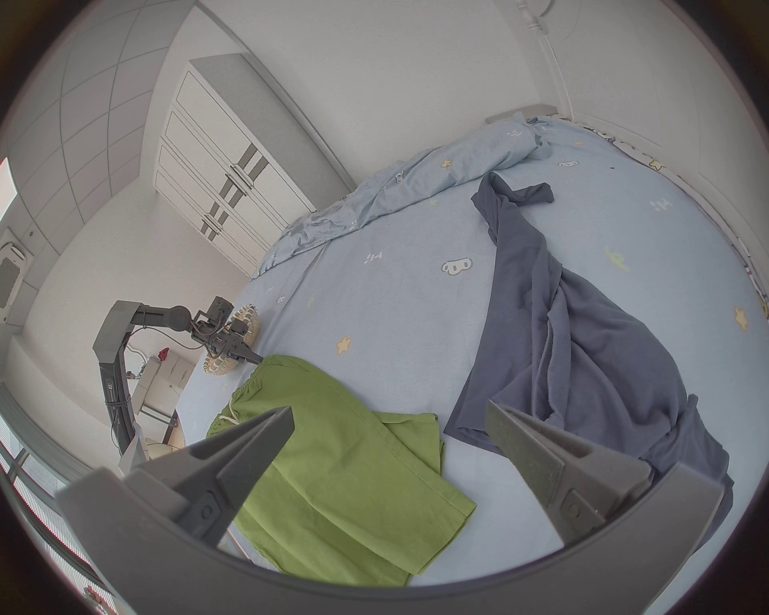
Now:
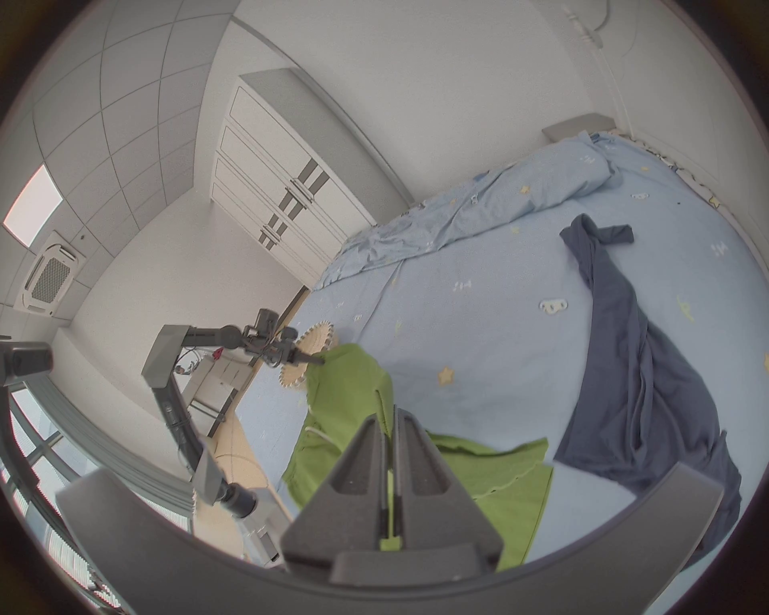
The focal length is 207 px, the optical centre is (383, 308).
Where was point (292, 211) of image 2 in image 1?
[233, 198]
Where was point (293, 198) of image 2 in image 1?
[234, 185]
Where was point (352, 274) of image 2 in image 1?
[285, 259]
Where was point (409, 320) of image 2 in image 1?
[322, 295]
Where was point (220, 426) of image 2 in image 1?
[173, 432]
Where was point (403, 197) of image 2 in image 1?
[347, 186]
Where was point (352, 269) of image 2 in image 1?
[284, 254]
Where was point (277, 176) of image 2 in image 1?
[218, 162]
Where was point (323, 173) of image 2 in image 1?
[263, 158]
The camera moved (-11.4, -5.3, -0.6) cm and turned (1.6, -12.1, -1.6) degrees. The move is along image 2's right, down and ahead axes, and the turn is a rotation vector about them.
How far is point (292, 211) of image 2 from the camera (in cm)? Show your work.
In image 1: (233, 198)
Lens distortion: too large to triangulate
Estimated depth ≈ 160.7 cm
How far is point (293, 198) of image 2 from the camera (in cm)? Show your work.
In image 1: (234, 185)
Lens distortion: too large to triangulate
Estimated depth ≈ 148.0 cm
